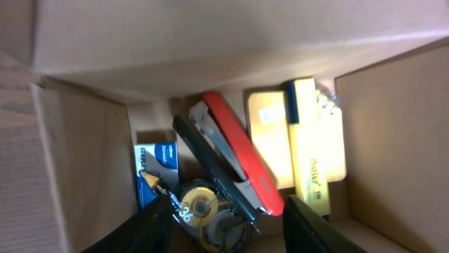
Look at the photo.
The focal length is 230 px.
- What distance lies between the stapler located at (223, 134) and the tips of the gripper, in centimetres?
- Distance is 7.5 cm.
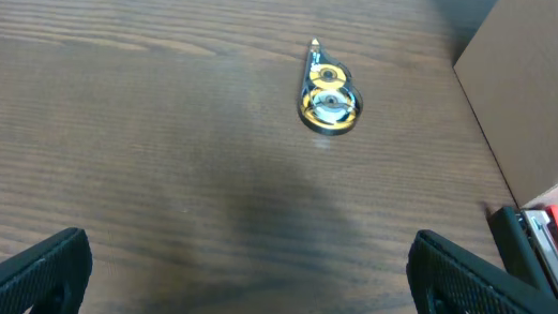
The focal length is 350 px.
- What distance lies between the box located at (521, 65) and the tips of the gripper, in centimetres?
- Distance is 23.1 cm.
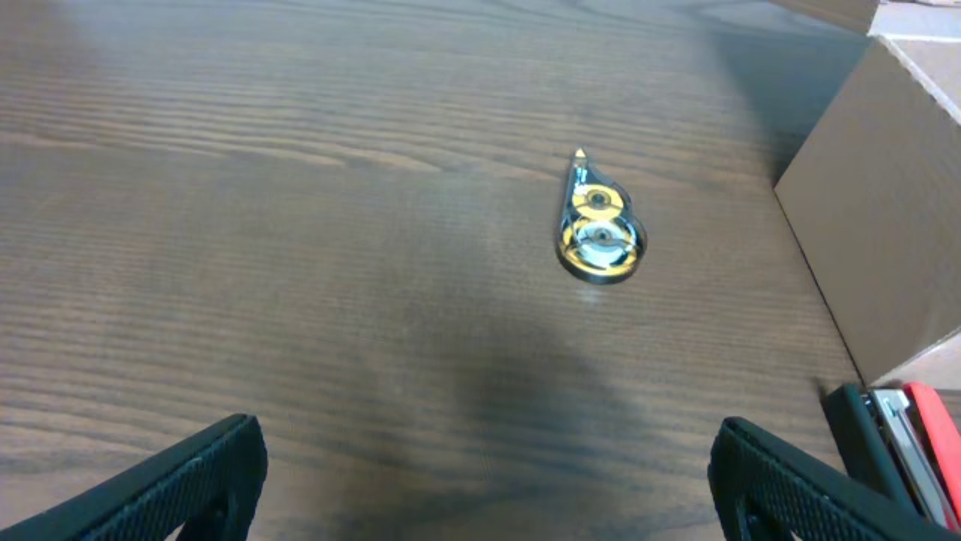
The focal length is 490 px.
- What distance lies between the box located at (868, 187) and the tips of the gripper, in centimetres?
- Distance is 23.1 cm.
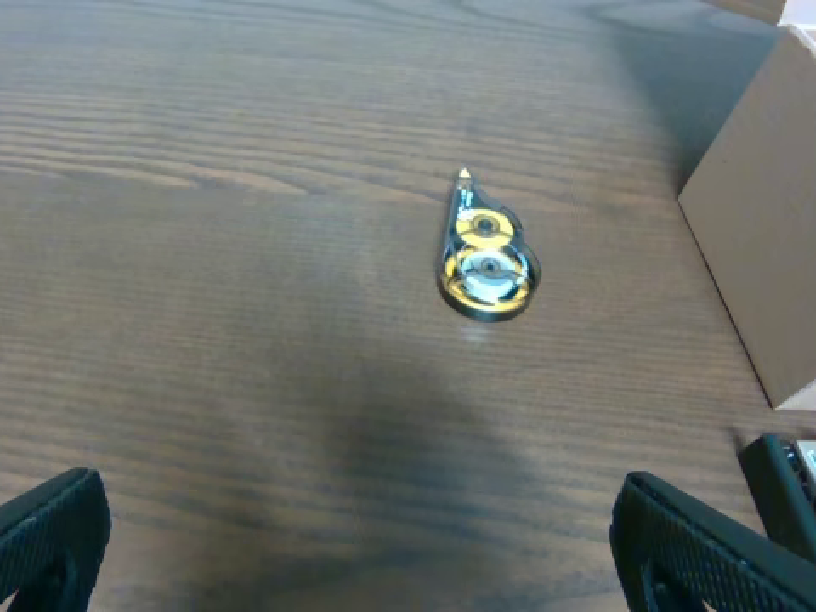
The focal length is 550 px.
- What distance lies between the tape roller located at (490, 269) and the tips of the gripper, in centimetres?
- Distance is 18.2 cm.
